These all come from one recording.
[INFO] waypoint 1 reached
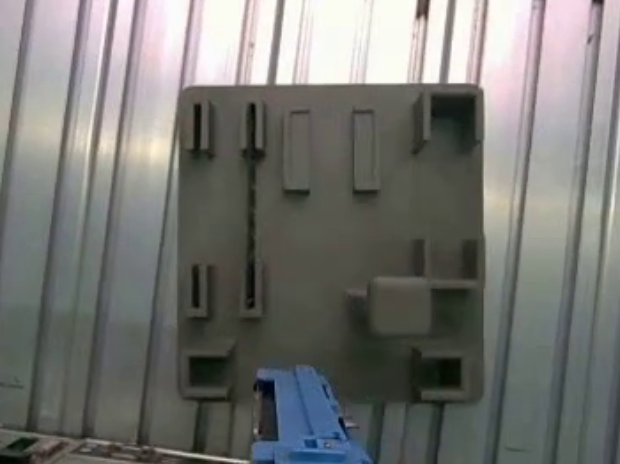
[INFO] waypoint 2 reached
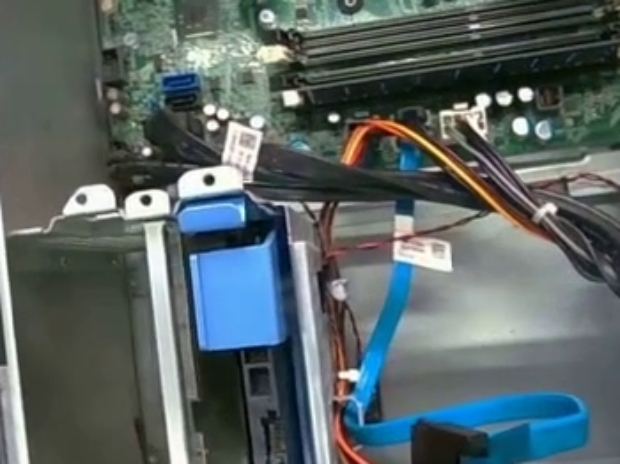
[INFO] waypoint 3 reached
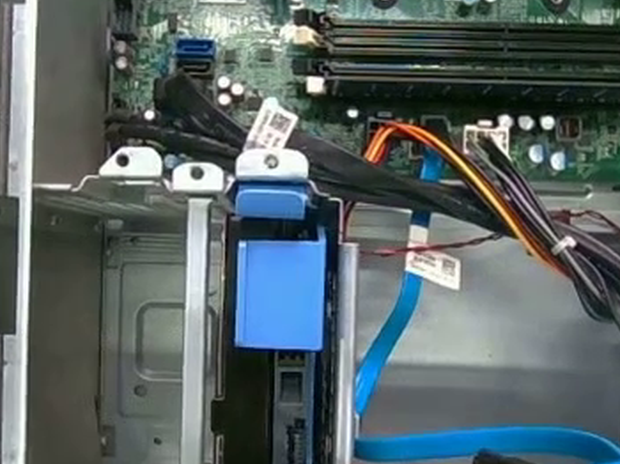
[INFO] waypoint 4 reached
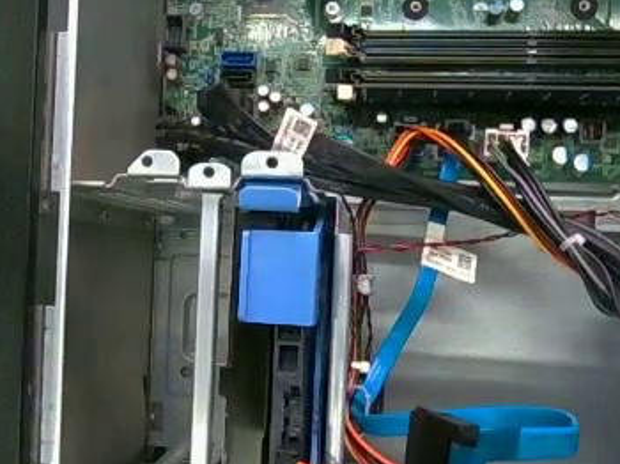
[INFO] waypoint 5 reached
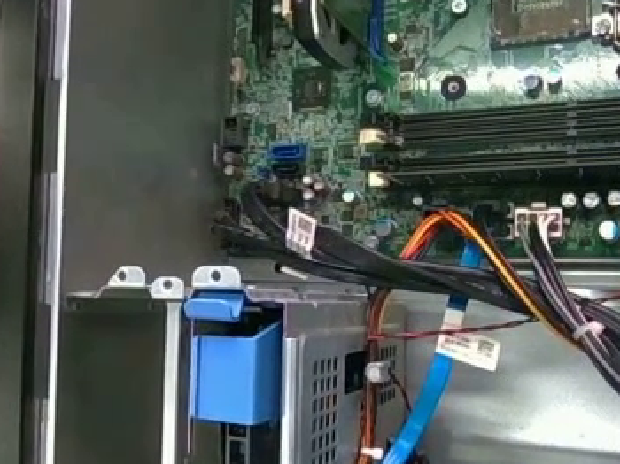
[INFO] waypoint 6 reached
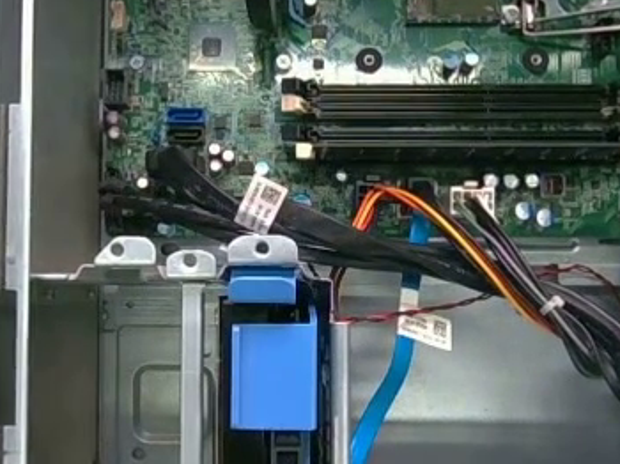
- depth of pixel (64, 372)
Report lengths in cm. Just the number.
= 26.3
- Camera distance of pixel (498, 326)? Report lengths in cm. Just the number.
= 33.4
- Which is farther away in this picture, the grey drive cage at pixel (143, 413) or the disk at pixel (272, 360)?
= grey drive cage
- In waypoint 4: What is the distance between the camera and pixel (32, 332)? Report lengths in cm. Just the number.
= 18.8
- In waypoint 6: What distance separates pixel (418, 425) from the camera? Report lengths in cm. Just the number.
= 32.9
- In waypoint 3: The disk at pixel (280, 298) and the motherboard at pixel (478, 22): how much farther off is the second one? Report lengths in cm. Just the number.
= 14.1
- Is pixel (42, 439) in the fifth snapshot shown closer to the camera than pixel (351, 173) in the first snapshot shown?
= yes
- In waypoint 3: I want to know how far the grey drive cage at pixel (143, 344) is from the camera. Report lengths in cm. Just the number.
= 31.7
